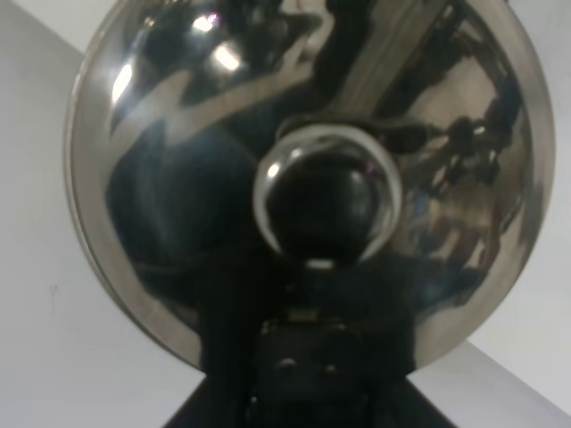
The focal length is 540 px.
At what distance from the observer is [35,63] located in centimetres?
36.3

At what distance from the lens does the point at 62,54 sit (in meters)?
0.375

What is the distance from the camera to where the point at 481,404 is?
0.414 metres

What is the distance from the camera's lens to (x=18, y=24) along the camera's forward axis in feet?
1.207

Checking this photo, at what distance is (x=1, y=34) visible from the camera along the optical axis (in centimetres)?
36.0

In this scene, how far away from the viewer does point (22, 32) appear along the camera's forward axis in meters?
0.367
